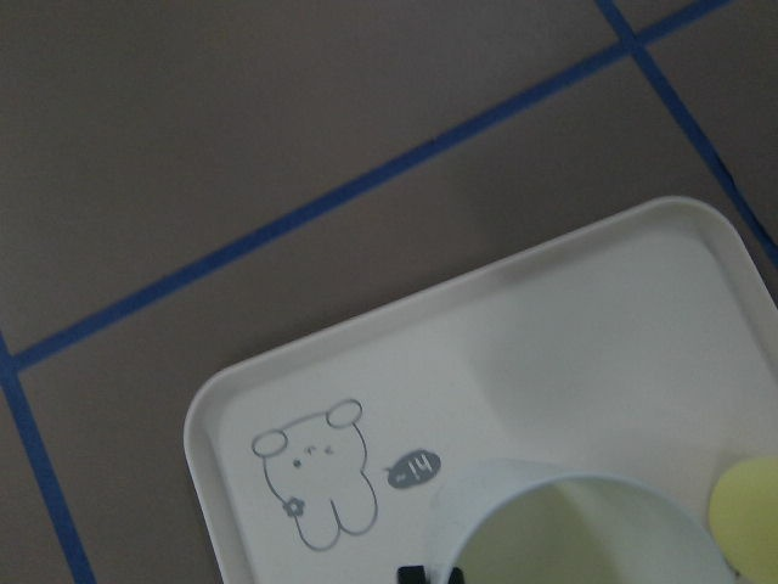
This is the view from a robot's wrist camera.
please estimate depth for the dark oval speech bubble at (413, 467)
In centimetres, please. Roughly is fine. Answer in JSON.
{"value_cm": 29}
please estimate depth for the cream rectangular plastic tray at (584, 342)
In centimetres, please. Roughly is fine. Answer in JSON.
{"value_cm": 30}
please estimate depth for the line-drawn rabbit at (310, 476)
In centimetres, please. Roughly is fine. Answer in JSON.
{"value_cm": 29}
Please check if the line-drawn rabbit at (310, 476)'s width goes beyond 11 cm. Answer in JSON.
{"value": false}
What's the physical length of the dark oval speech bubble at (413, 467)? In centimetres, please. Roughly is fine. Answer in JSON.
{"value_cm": 3}
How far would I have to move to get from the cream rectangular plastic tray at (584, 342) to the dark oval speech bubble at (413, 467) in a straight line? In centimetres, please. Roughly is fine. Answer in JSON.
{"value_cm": 11}
